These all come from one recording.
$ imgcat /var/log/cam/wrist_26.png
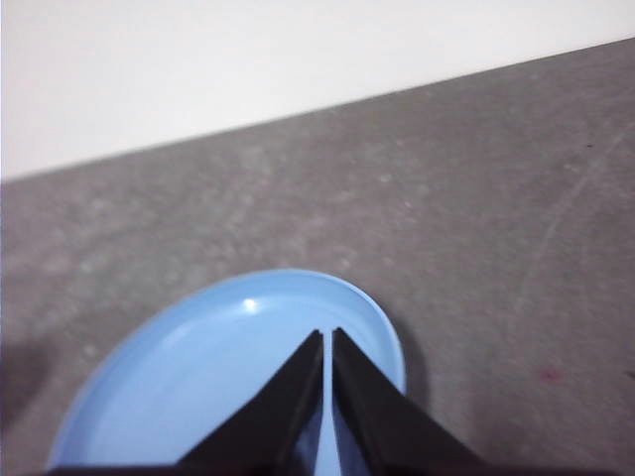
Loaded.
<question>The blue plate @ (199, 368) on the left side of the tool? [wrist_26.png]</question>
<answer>yes</answer>
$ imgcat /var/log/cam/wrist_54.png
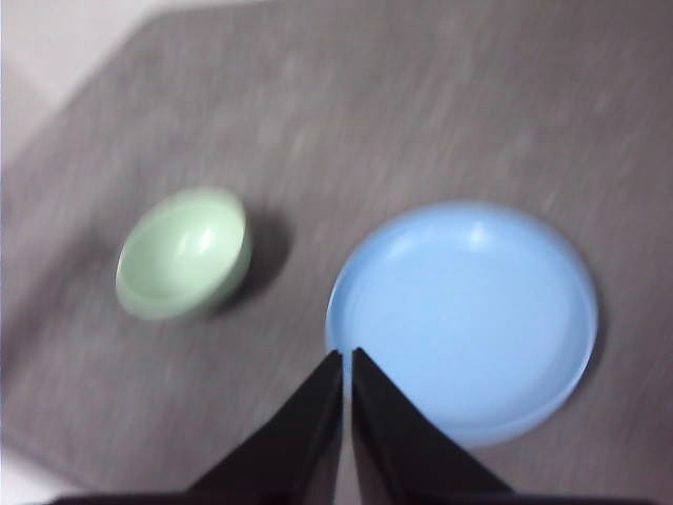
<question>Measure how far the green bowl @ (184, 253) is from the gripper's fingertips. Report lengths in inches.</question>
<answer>about 16.5 inches</answer>
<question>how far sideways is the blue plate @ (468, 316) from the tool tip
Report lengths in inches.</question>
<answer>right by 3.9 inches</answer>
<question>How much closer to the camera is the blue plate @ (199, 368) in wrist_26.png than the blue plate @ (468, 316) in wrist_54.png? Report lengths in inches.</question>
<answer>3.1 inches</answer>
